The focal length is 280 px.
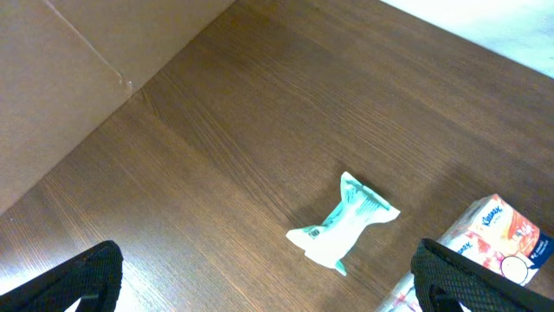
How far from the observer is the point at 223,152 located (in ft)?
1.44

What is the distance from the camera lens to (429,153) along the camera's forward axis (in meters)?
0.40

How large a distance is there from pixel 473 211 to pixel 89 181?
1.799 feet

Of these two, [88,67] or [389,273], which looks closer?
[389,273]

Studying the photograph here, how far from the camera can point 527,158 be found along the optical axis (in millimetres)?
379

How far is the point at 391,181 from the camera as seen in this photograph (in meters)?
0.39

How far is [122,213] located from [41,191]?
0.519 ft

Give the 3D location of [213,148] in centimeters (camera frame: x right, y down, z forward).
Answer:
(-10.1, -1.3, 44.4)

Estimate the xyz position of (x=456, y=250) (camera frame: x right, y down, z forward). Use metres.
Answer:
(0.193, 0.101, 0.301)

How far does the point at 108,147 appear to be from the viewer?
46.8 cm

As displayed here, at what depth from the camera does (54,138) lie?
438 millimetres

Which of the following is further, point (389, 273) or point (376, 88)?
point (376, 88)

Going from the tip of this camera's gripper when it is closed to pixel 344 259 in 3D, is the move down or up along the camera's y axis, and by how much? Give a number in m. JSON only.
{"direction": "down", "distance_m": 0.099}

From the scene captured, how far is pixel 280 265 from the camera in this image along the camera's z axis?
368 millimetres

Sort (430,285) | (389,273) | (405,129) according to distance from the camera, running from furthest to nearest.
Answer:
(405,129) → (389,273) → (430,285)

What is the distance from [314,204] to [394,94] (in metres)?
0.22

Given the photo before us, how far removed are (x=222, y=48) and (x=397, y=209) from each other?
15.82 inches

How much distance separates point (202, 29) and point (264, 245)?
1.374 ft

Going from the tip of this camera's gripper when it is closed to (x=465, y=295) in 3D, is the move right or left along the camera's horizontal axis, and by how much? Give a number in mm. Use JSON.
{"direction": "right", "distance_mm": 44}

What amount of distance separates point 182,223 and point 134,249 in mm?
77

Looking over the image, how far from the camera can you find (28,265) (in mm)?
412

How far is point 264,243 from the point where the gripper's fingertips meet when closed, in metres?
0.30

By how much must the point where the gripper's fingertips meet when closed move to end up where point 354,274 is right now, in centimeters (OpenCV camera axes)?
(9.8, 11.5, 25.8)

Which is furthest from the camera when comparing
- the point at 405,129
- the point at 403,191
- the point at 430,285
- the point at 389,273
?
the point at 405,129

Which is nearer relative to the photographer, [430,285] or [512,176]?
[430,285]

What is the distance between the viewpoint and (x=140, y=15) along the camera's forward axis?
16.83 inches

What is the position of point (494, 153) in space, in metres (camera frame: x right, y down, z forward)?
(0.302, -0.004, 0.387)
